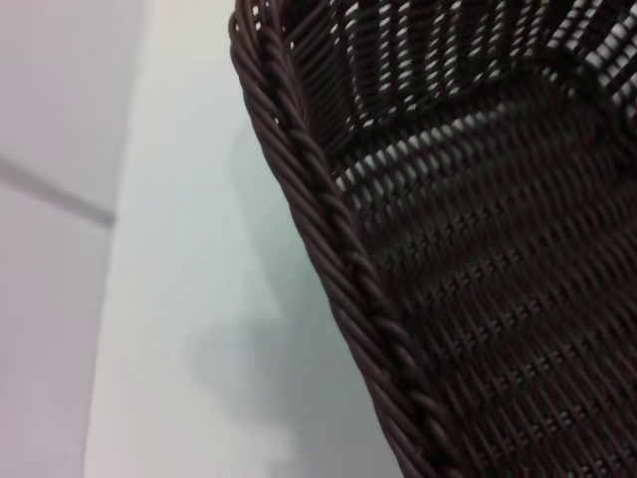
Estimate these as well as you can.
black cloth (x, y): not found
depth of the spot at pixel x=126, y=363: 15.6 inches
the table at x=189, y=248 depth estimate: 16.2 inches
